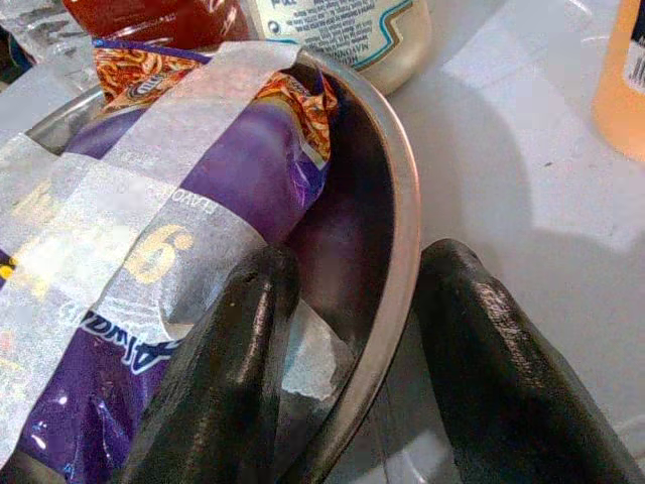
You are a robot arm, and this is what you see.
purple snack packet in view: Y
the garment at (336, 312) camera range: Not found
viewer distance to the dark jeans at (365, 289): Can't see any dark jeans
